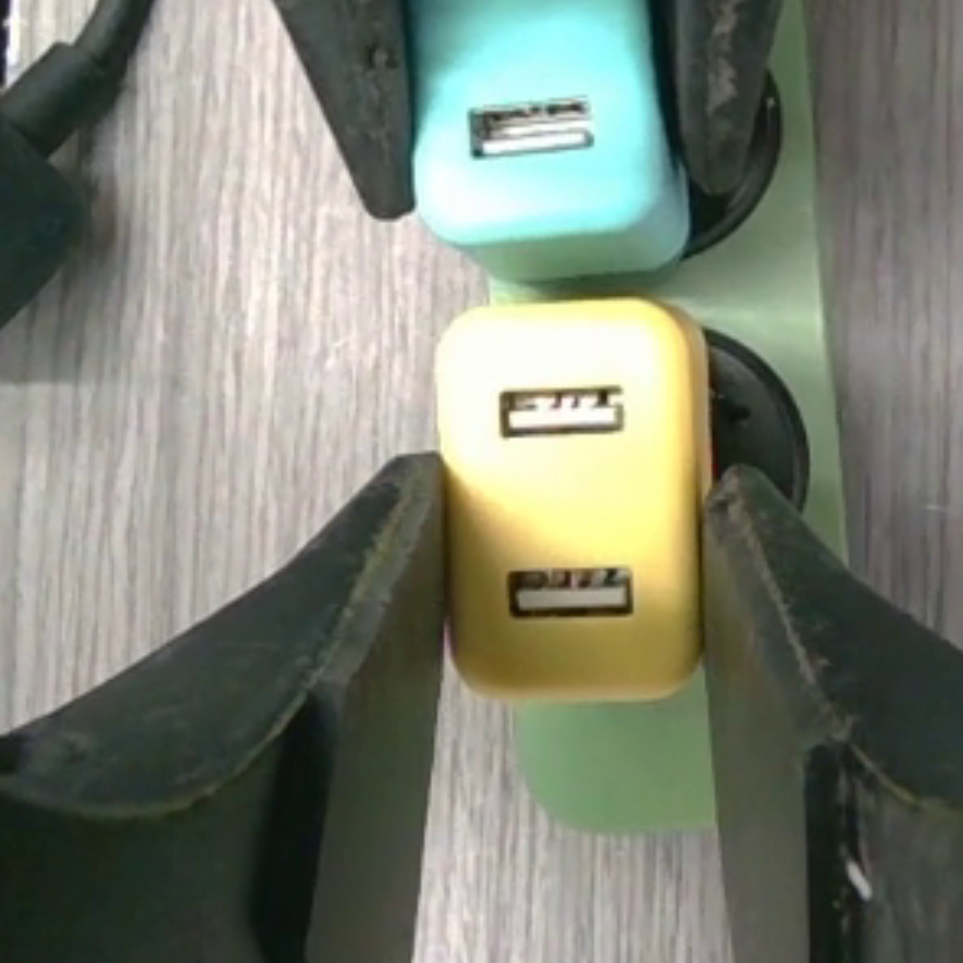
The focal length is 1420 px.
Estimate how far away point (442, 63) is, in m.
0.142
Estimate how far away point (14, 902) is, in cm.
4.6
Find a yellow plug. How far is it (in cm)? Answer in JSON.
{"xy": [569, 373], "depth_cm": 14.0}
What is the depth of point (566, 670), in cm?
13.8
